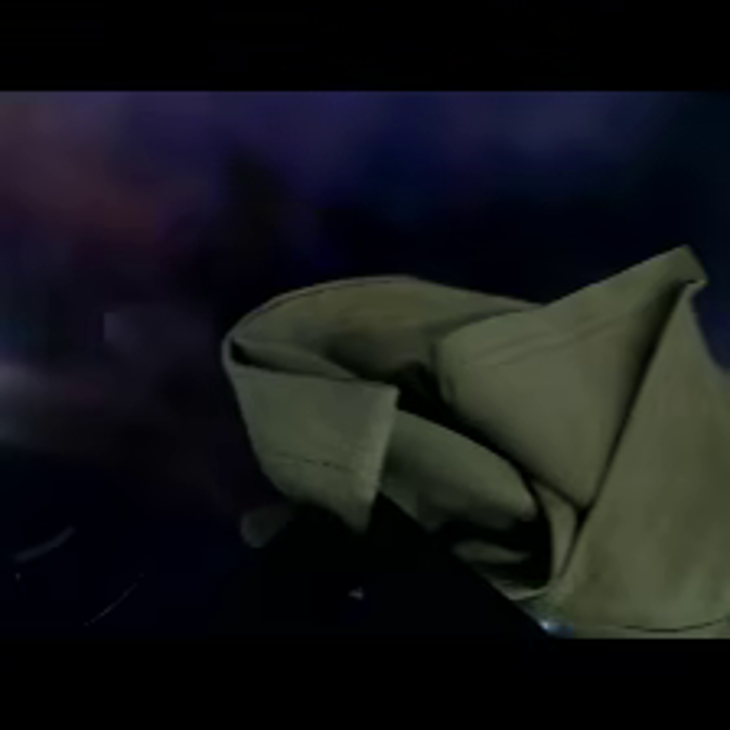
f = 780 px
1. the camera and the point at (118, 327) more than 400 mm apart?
No.
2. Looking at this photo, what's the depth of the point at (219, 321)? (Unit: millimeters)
305
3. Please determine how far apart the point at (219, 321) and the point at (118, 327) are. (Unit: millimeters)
38
